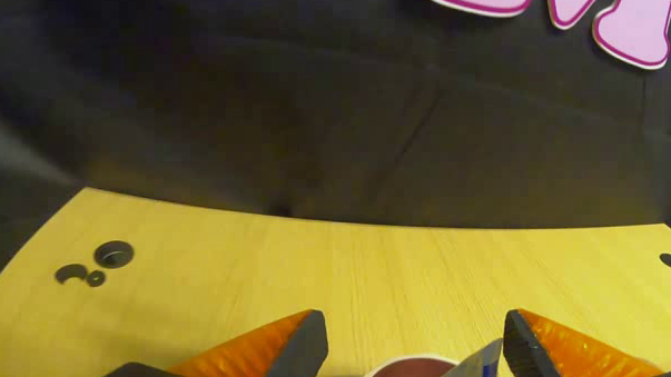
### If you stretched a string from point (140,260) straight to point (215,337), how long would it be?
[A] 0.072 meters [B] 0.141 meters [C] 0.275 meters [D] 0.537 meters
B

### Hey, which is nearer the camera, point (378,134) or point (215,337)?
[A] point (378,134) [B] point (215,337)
B

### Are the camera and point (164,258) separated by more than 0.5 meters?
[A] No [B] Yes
A

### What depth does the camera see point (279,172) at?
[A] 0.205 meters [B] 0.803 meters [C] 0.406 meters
C

